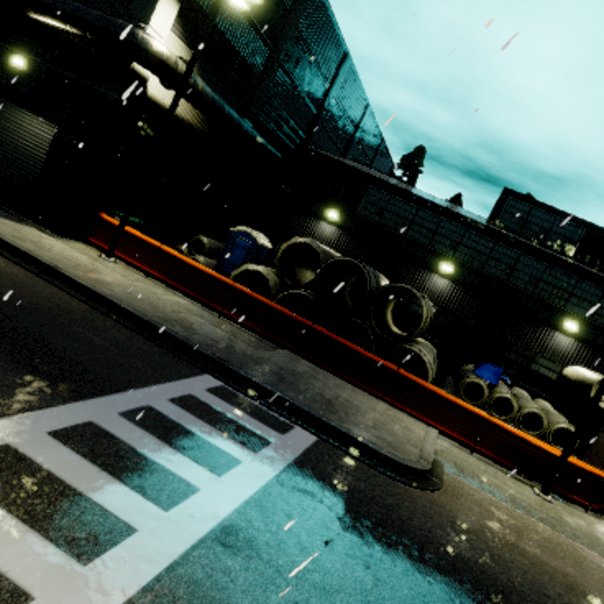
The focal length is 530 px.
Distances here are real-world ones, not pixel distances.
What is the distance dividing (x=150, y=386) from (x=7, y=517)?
4.62m

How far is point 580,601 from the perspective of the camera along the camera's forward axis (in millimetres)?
8819

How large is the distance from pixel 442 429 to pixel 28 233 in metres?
13.5

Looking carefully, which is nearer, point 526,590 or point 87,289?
point 526,590

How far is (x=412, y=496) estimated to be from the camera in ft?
33.2

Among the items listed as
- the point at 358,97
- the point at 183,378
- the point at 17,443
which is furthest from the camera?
the point at 358,97

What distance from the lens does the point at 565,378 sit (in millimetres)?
21716

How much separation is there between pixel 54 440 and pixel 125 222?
504 inches

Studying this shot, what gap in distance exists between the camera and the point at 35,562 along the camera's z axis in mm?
4626

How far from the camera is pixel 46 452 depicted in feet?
20.6

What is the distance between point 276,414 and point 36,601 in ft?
23.4

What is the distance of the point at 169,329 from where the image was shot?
41.9 ft

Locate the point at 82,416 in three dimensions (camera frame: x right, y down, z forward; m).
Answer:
(-3.05, 1.61, 7.48)

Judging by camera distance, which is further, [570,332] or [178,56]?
[570,332]

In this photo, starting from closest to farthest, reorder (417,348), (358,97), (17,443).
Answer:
(17,443)
(417,348)
(358,97)

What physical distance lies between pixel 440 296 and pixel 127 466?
771 inches

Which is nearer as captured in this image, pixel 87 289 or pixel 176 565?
pixel 176 565

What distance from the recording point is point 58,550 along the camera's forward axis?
192 inches

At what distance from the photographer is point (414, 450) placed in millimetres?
12264

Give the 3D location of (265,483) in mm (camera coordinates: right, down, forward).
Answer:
(-540, 2765, 7921)

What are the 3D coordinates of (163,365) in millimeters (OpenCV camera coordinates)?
(-2842, 1331, 11010)

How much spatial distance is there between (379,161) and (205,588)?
4902 centimetres

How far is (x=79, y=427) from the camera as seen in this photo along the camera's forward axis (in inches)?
281
